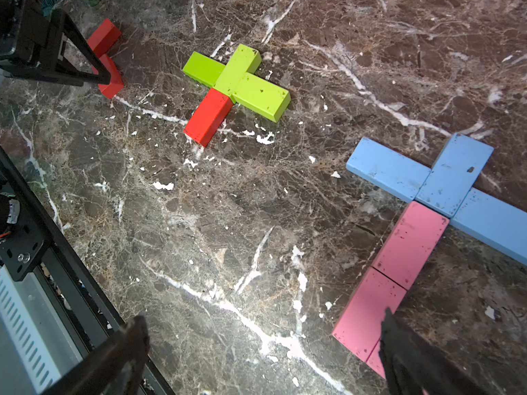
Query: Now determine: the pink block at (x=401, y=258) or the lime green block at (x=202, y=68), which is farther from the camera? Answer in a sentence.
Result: I think the lime green block.
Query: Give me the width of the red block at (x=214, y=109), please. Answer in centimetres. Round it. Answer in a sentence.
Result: I'd put it at 3 centimetres.
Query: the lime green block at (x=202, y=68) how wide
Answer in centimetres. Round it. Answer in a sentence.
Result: I'd say 3 centimetres.
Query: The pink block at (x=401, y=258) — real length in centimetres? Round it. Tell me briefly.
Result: Best guess, 6 centimetres.
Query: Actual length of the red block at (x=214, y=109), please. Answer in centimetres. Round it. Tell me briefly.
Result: around 6 centimetres
